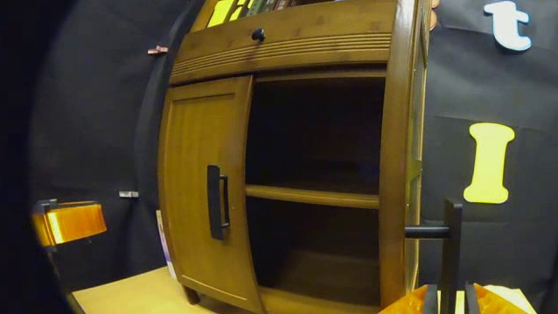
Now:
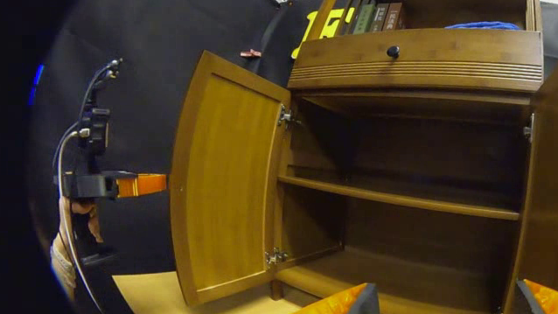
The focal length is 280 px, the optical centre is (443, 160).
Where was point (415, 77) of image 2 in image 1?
[279, 58]
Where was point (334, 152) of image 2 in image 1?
hidden
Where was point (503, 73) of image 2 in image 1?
[368, 45]
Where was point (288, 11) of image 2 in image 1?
[195, 3]
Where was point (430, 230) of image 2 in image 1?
[332, 221]
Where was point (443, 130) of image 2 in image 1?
[333, 114]
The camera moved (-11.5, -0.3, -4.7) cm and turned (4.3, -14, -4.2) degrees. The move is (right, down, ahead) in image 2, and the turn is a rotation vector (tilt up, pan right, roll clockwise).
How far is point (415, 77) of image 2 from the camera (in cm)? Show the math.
Match in image 1: (279, 58)
Lens distortion: too large to triangulate
Depth by eye ~ 51.4 cm
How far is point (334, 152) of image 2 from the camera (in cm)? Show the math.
Match in image 1: hidden, so can't triangulate
Depth by eye ~ 78.7 cm
